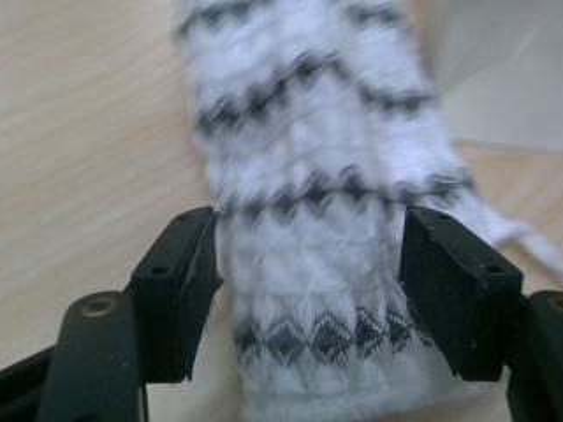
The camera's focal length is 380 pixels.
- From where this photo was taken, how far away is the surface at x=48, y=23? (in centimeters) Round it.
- about 17cm
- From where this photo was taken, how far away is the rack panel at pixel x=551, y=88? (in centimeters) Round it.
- about 15cm
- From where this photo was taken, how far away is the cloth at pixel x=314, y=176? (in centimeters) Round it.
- about 12cm
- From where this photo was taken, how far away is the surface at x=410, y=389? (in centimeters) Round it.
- about 9cm
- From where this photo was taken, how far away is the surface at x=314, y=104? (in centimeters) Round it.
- about 14cm
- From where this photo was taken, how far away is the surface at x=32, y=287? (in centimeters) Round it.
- about 12cm
